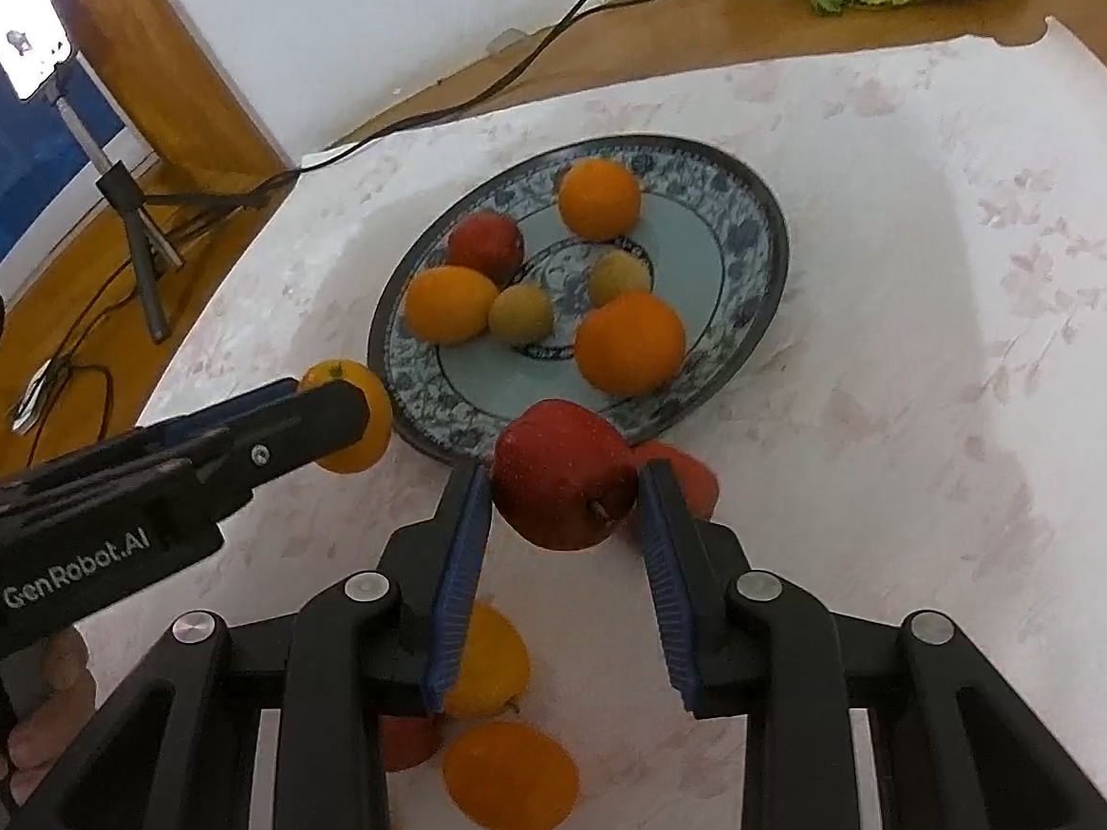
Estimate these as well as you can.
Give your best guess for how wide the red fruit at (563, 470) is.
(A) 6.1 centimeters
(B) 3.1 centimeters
(B)
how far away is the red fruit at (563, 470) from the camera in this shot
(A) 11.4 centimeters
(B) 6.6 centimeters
(A)
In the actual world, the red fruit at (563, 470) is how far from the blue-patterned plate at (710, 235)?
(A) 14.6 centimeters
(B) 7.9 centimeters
(A)
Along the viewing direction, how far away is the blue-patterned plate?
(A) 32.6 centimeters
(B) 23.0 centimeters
(B)
